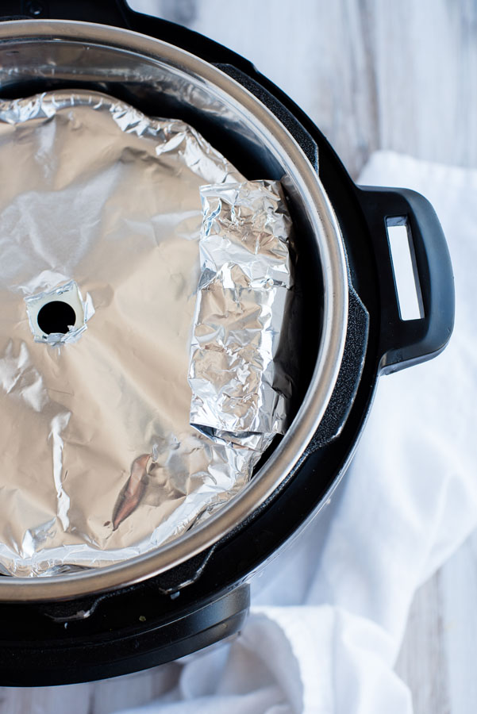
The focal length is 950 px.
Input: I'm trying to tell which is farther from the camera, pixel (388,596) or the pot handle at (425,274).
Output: Pixel (388,596)
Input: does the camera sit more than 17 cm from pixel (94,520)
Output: Yes
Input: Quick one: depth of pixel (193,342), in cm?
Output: Roughly 38.5 cm
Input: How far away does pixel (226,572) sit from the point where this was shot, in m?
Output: Roughly 0.375 m
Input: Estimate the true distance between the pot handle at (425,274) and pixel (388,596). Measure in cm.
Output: Roughly 19.5 cm
